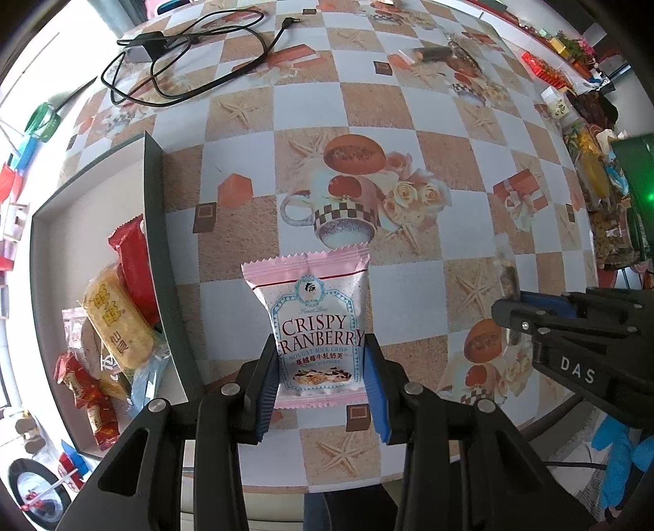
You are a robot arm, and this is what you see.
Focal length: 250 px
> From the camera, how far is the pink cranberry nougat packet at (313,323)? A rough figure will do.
0.11 meters
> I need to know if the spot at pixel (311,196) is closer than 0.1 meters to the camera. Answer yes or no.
no
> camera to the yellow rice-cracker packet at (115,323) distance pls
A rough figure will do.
0.14 meters
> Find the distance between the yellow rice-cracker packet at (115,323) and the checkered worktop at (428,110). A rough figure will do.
0.35 meters
